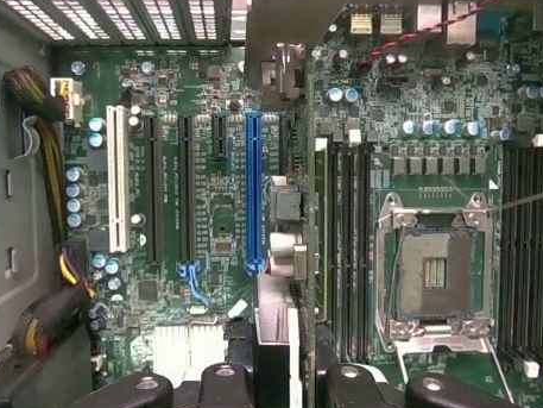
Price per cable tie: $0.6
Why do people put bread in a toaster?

People put bread in a toaster to make it warm, brown and crisp.

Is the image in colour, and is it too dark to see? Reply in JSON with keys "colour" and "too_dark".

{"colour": true, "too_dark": false}

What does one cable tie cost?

One cable tie costs $0.6.

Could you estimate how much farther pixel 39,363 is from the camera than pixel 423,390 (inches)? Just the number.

4.2

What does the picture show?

It shows the inside of a computer case from above, with a green motherboard, expansion slots, memory slots and a processor socket, and black gripper parts along the bottom edge.

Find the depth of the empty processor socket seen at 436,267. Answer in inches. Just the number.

12.0

